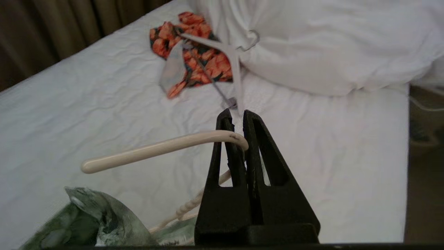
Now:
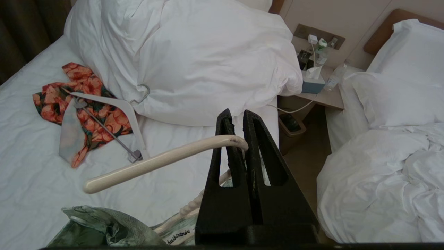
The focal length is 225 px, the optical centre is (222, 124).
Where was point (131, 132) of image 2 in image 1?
[230, 79]
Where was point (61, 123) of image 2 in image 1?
[166, 58]
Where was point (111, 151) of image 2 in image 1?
[206, 93]
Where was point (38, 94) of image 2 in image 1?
[154, 29]
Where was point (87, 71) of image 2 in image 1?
[199, 18]
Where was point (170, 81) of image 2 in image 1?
[287, 26]
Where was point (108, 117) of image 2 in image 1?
[210, 61]
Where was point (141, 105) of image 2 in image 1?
[247, 52]
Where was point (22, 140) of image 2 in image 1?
[132, 65]
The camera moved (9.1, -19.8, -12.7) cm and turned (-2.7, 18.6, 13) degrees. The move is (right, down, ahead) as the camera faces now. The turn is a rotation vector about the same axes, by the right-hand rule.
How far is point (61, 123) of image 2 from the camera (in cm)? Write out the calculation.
Same point in image 1: (166, 58)
Lens distortion: small
Without the rotation = (166, 58) rotated by (2.7, -18.6, -13) degrees = (59, 61)
Disparity in y = 61 - 123 = -62 px
Pixels from centre = 61 - 124 = -63 px
Depth = (focal length · move down - pixels from centre · move ahead) / disparity = (225 · (-19.8) - (-63) · (-12.7)) / (-62) = (-4455 - 800.1) / (-62) = -5255.1 / (-62) = 84.8 cm
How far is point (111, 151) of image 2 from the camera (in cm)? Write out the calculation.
Same point in image 1: (206, 93)
Lens distortion: small
Without the rotation = (206, 93) rotated by (2.7, -18.6, -13) degrees = (119, 93)
Disparity in y = 93 - 151 = -58 px
Pixels from centre = 93 - 124 = -31 px
Depth = (focal length · move down - pixels from centre · move ahead) / disparity = (225 · (-19.8) - (-31) · (-12.7)) / (-58) = (-4455 - 393.7) / (-58) = -4848.7 / (-58) = 83.6 cm
